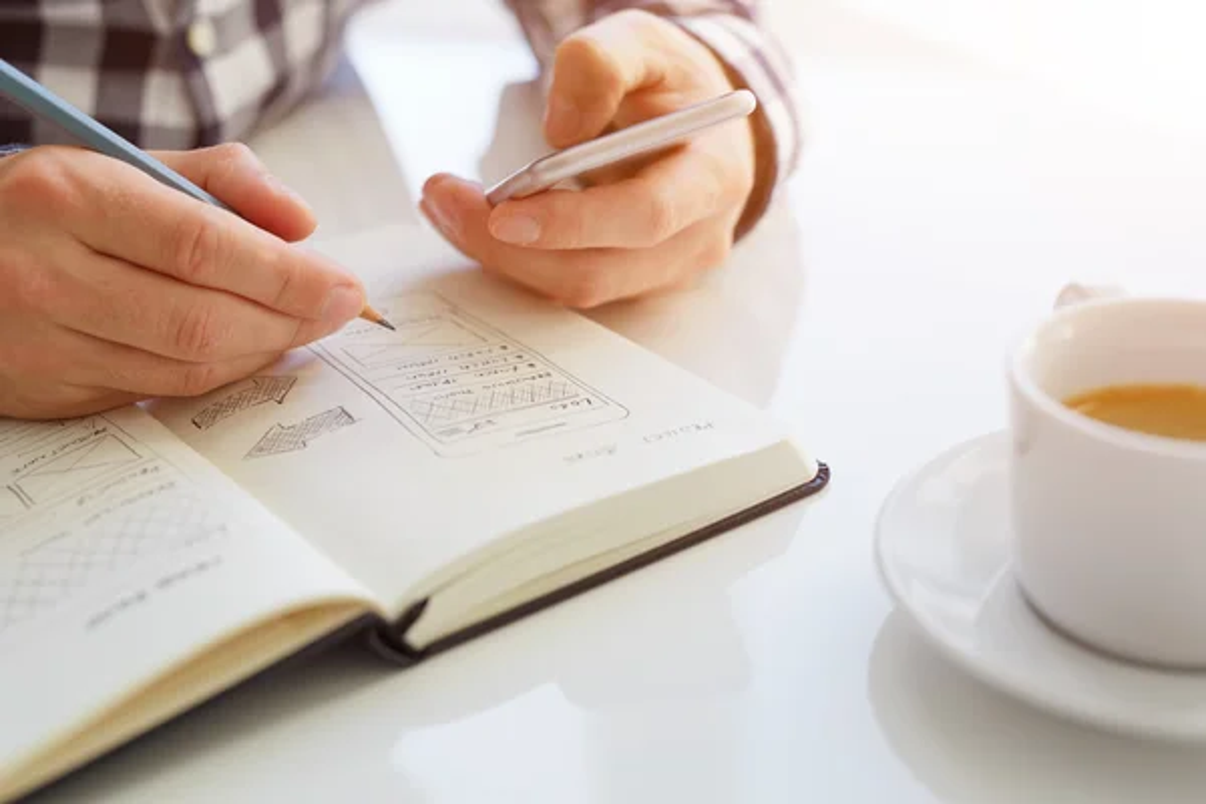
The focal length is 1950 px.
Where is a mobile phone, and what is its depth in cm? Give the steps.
Location: (622, 145)
Edge pixels: (487, 195), (754, 99)
Size in the image = √((754 − 487)² + (195 − 99)²) = 284 px
Physical size ≈ 11.5 cm
Depth = focal length × physical size / size in the image = 1950 × 11.5 / 284 = 79.0 cm
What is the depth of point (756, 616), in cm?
69.3
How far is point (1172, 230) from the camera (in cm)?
101.5
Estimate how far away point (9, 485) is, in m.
0.718
